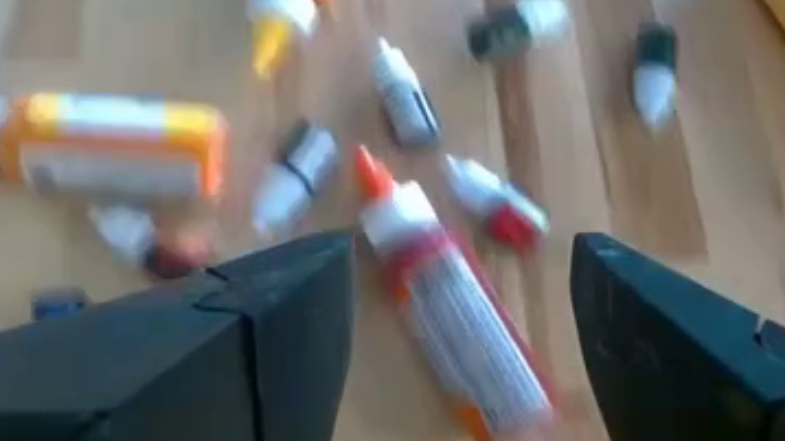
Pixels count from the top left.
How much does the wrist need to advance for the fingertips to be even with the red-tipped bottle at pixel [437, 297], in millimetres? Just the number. 125
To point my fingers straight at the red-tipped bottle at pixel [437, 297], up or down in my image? down
